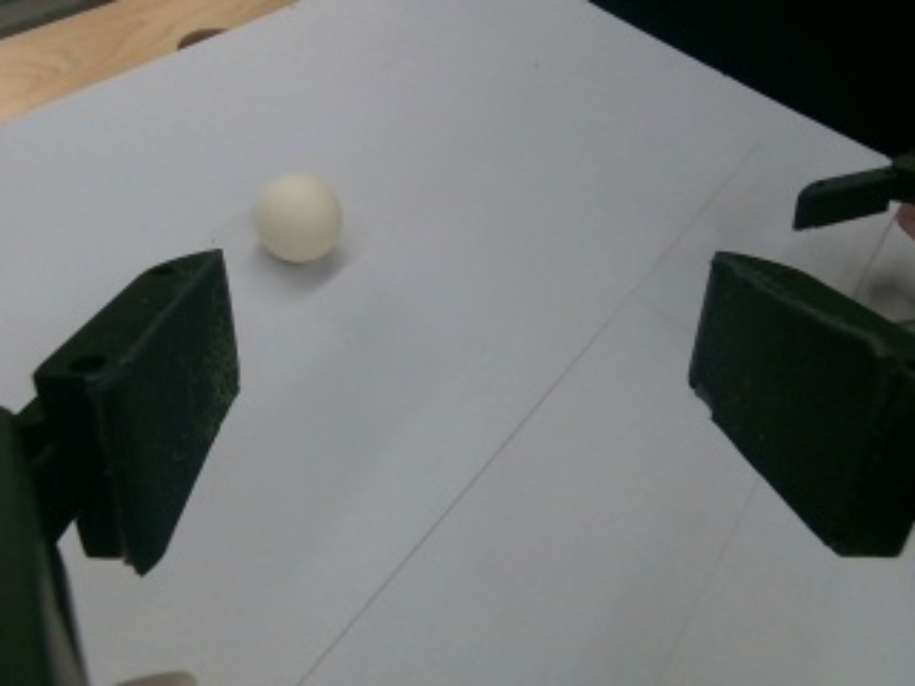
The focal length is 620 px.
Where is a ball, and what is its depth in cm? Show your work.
Pixel: (295, 218)
Endpoints: (297, 172), (297, 264)
Size in the image = 264 - 172 = 92 px
Real size ~ 4.0 cm
Depth = focal length * real size / size in the image = 620 * 4.0 / 92 = 27.0 cm
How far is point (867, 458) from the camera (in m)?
0.074
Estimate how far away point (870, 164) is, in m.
0.424
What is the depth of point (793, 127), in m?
0.436
